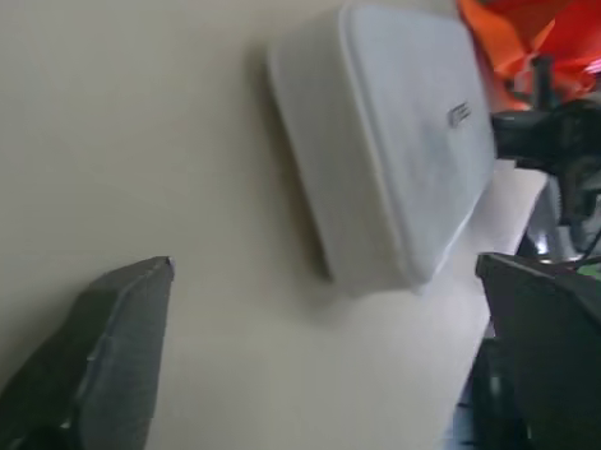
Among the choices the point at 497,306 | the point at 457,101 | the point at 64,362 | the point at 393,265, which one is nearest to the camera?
the point at 64,362

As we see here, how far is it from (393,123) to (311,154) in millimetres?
22

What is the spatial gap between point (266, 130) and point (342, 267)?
4.3 centimetres

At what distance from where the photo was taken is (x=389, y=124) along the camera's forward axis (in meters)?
0.13

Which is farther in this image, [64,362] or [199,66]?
[199,66]

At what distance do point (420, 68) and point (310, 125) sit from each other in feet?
0.16

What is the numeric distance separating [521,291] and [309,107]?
70 millimetres

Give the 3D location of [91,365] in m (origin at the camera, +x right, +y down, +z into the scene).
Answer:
(-0.026, 0.017, 0.060)

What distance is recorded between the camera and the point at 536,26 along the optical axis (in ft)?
1.27

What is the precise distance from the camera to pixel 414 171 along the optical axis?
0.14 meters

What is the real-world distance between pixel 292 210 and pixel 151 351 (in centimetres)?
6.8

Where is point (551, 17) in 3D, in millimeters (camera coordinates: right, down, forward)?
(183, -152, 380)

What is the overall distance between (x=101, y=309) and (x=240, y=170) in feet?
0.21

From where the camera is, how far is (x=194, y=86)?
0.12 meters

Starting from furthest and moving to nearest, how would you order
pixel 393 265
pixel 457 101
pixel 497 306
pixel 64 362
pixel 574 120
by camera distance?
pixel 574 120, pixel 457 101, pixel 393 265, pixel 497 306, pixel 64 362

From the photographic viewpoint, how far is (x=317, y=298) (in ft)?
0.47

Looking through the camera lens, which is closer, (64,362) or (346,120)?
(64,362)

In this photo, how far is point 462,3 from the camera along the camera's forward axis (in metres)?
0.37

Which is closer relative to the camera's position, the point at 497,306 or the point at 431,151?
the point at 497,306

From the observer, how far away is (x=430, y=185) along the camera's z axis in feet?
0.49

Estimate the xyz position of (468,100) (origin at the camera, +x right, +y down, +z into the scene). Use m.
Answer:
(0.067, -0.050, 0.207)

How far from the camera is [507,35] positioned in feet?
1.29

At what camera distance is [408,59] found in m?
0.15
